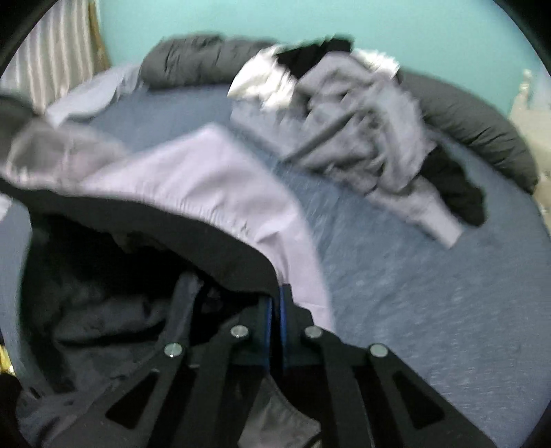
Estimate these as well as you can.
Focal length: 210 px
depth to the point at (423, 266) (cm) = 29
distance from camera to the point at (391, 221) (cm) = 34
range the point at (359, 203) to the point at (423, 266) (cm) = 16
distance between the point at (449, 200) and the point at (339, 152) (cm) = 26
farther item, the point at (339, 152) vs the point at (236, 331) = point at (339, 152)
